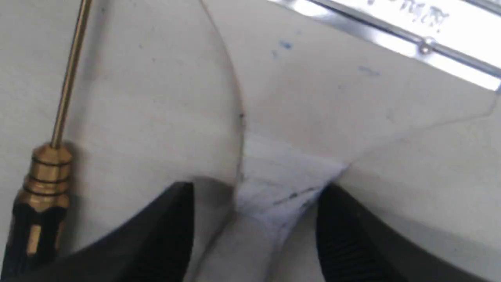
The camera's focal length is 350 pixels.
What left-right shift would put the TCP in line with the paintbrush located at (x=313, y=102), in cm? Return JSON. Count right as positive. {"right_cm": 1.7}
